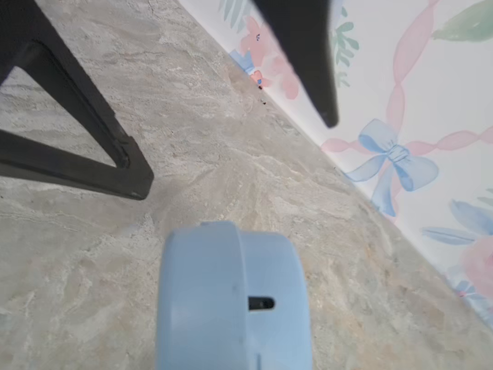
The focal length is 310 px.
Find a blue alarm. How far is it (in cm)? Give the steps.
Pixel: (232, 330)
Opposite edges: (156, 360), (312, 360)
Apparent size = 312 − 156 = 156 px
True size ≈ 3.8 cm
Distance = focal length × true size ÷ apparent size = 310 × 3.8 ÷ 156 = 7.6 cm
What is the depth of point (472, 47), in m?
0.417
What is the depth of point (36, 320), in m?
0.237
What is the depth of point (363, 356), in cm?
38.7
